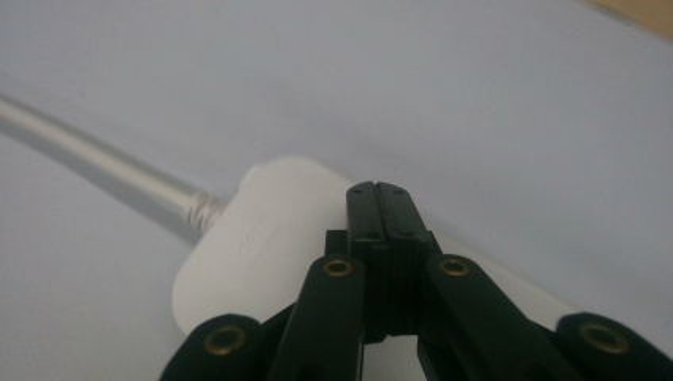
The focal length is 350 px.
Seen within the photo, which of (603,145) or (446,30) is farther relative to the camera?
(446,30)

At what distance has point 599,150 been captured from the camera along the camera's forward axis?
17.3 cm

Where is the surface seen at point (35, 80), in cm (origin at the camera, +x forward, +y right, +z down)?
(17.0, -14.9, -5.4)

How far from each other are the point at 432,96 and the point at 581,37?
106 millimetres

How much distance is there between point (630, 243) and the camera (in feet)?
0.51

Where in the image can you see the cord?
[92,154]

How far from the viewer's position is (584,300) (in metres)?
0.14

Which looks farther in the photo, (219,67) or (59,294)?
(219,67)

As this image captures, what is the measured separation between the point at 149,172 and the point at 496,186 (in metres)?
0.16

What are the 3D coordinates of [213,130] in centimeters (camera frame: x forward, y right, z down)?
(16.4, -5.8, -2.8)

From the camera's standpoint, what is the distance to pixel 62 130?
0.499ft

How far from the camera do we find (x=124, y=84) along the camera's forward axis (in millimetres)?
171

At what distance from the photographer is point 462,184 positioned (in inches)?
6.32

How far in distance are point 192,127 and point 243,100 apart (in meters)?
0.03

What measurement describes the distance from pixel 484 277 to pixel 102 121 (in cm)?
17.6

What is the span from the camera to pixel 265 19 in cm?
19.4

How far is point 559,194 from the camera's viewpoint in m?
0.16

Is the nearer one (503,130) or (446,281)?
(446,281)
